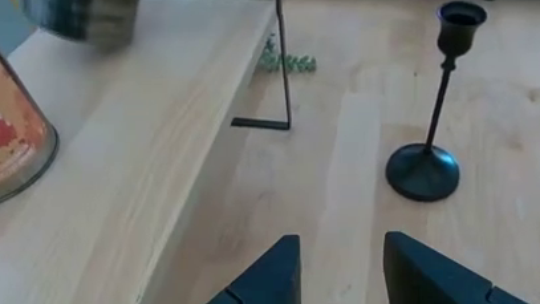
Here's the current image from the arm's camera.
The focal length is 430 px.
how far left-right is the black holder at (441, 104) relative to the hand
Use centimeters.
10.5 cm to the right.
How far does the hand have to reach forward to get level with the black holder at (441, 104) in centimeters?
~25.0 cm.
